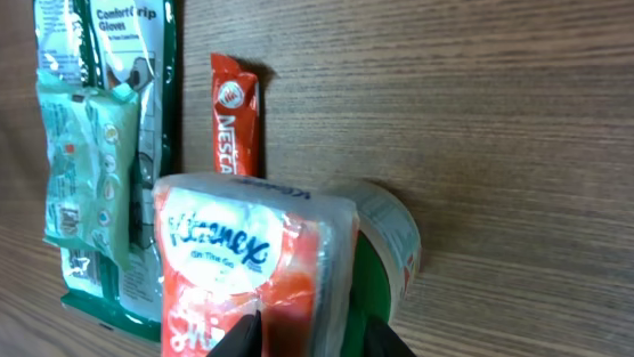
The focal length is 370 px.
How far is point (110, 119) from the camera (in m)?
0.227
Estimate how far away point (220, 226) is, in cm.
9.3
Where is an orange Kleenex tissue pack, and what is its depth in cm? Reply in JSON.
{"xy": [255, 237], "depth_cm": 9.0}
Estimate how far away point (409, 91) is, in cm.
17.0
